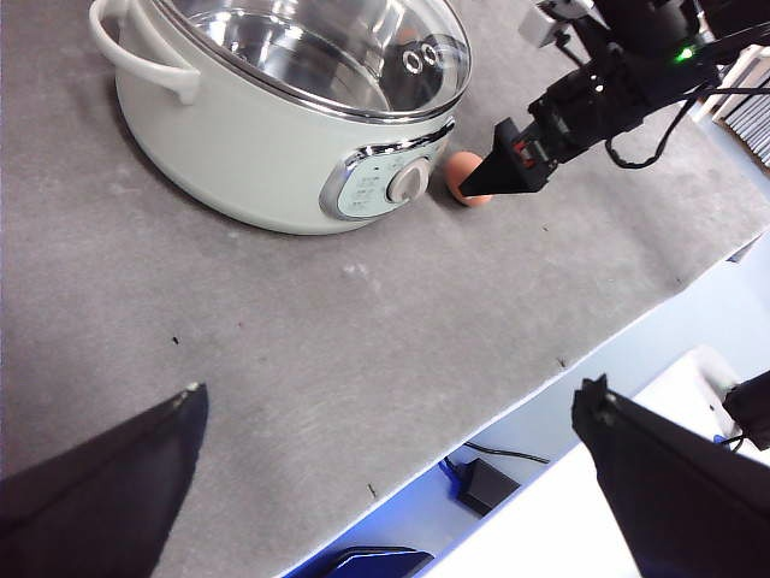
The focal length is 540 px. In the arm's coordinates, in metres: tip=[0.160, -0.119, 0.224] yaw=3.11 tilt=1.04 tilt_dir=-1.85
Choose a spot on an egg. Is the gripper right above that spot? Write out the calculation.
Egg: pixel (461, 163)
Where the gripper would land: (236, 564)
Gap right in the picture ≈ 0.150 m
Gap up in the picture ≈ 0.355 m
Picture right, in the arm's axes = (cos(yaw), sin(yaw)) = (cos(3.11), sin(3.11)) = (-1.000, 0.032)
Picture up, in the arm's axes = (-sin(yaw), cos(yaw)) = (-0.032, -1.000)
Move = gap right × picture right + gap up × picture up = 0.150 × (-1.000, 0.032) + 0.355 × (-0.032, -1.000) = (-0.161, -0.350) m
Target = tip + move = (0.160, -0.119) + (-0.161, -0.350) = (-0.001, -0.469) m
Distance to move = √((-0.161)² + (-0.350)²) = 0.385 m
Lined up (within 0.02 m)? 0.385 ≥ 0.02, so no
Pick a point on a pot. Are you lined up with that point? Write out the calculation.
Pot: pixel (297, 114)
Where the gripper would land: (236, 564)
Gap right in the picture ≈ -0.023 m, after correcting for the viewing angle (in raw pixels, the point is right of the landing spot)
Gap up in the picture ≈ 0.213 m
Picture right, in the arm's axes = (cos(yaw), sin(yaw)) = (cos(3.11), sin(3.11)) = (-1.000, 0.032)
Picture up, in the arm's axes = (-sin(yaw), cos(yaw)) = (-0.032, -1.000)
Move = gap right × picture right + gap up × picture up = -0.023 × (-1.000, 0.032) + 0.213 × (-0.032, -1.000) = (0.016, -0.214) m
Target = tip + move = (0.160, -0.119) + (0.016, -0.214) = (0.176, -0.333) m
Distance to move = √(0.016² + (-0.214)²) = 0.215 m
Lined up (within 0.02 m)? 0.215 ≥ 0.02, so no
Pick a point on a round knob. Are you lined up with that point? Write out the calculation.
Round knob: pixel (407, 186)
Where the gripper would land: (236, 564)
Gap right in the picture ≈ 0.068 m
Gap up in the picture ≈ 0.236 m
Picture right, in the arm's axes = (cos(yaw), sin(yaw)) = (cos(3.11), sin(3.11)) = (-1.000, 0.032)
Picture up, in the arm's axes = (-sin(yaw), cos(yaw)) = (-0.032, -1.000)
Move = gap right × picture right + gap up × picture up = 0.068 × (-1.000, 0.032) + 0.236 × (-0.032, -1.000) = (-0.076, -0.234) m
Target = tip + move = (0.160, -0.119) + (-0.076, -0.234) = (0.084, -0.353) m
Distance to move = √((-0.076)² + (-0.234)²) = 0.246 m
Lined up (within 0.02 m)? 0.246 ≥ 0.02, so no
